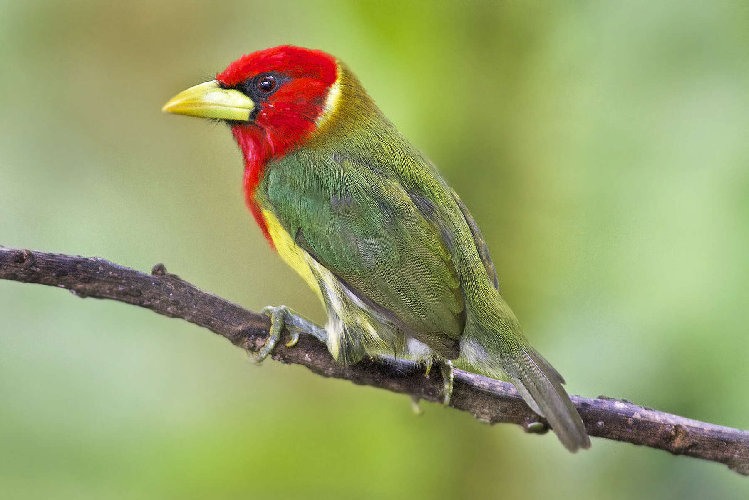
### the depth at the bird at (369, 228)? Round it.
Around 0.27 metres.

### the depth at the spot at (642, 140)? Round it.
Around 0.34 metres.

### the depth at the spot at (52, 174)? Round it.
Around 0.34 metres.

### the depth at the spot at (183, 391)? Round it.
Around 0.33 metres.

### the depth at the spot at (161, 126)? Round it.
Around 0.36 metres.

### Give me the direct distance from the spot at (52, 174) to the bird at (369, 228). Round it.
approx 0.12 metres

